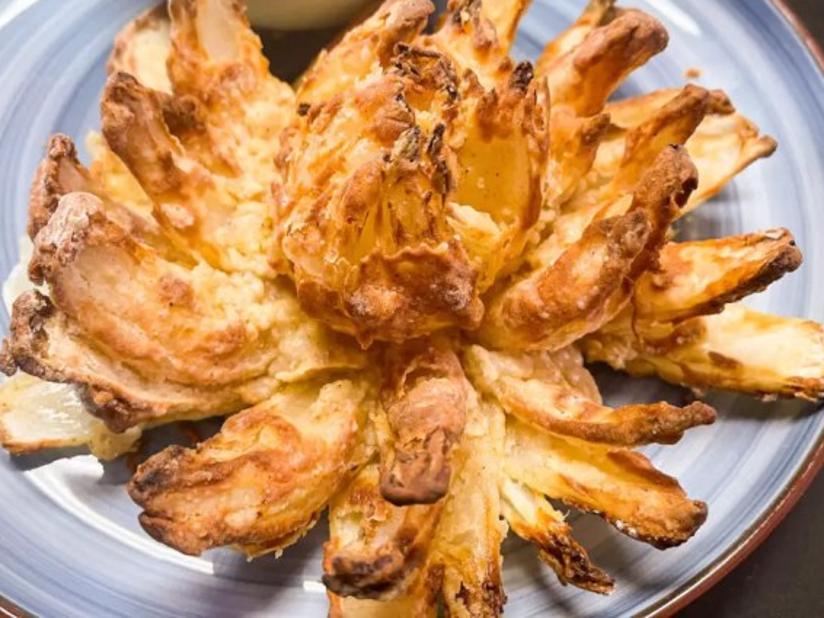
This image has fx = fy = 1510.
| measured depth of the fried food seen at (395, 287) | 31.1 centimeters. |
